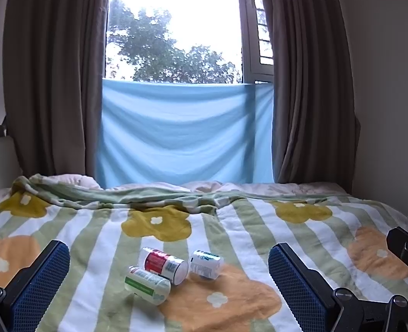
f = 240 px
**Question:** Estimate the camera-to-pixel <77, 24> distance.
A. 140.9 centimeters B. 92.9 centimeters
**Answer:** B

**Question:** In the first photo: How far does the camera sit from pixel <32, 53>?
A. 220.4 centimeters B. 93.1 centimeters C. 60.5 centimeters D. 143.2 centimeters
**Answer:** B

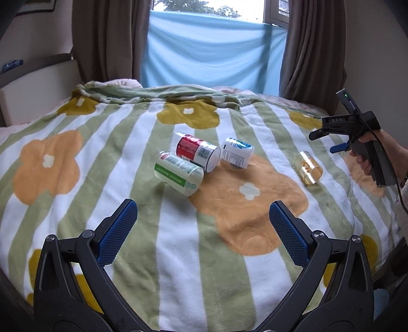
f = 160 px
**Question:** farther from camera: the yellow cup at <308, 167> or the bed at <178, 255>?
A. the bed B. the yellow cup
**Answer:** B

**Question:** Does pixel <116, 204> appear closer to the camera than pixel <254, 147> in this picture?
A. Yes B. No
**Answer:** A

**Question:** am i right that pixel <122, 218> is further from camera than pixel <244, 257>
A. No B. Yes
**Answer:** A

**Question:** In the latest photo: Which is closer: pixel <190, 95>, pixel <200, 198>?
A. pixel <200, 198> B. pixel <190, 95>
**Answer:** A

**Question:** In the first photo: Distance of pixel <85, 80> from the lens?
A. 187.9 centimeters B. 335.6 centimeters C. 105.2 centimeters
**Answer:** C

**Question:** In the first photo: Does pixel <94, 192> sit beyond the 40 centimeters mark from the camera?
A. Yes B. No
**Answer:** A

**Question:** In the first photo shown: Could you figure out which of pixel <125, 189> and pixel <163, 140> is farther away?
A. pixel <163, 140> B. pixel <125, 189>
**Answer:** A

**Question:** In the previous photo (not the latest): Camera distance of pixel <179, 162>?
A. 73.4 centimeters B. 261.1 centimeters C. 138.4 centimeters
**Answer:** C

